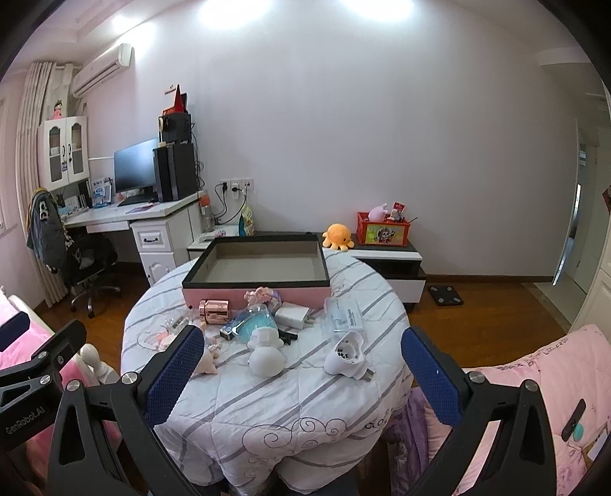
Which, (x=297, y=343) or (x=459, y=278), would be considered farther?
(x=459, y=278)

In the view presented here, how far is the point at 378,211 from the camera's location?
4.702ft

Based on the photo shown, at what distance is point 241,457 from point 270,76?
1814 mm

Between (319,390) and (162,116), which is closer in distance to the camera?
(319,390)

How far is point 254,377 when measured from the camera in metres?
0.292

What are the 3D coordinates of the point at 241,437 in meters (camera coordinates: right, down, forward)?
(-0.070, 0.206, 0.214)

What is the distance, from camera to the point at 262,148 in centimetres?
145.6

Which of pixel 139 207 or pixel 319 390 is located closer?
pixel 319 390

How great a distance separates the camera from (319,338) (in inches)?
14.27

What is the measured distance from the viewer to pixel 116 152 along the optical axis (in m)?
1.316

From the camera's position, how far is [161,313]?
1.311 ft

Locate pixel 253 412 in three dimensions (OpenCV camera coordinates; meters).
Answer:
(-0.058, 0.184, 0.241)

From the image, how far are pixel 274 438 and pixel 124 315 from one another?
175.0 cm

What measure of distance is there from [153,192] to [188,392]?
1.747 metres

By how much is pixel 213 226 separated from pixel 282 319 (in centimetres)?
143.4

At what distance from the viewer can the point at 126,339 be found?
32.9 cm

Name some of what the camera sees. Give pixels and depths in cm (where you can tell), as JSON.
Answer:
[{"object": "clear case", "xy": [342, 317]}, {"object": "white figurine", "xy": [266, 357], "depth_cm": 29.0}, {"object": "round quilt-covered table", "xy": [290, 405], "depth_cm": 25.3}, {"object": "rose-gold cylinder", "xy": [214, 311], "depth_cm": 37.6}, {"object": "teal dome", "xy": [257, 324]}, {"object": "white charger", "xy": [292, 317], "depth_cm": 38.5}]

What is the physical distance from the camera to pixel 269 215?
1663 millimetres
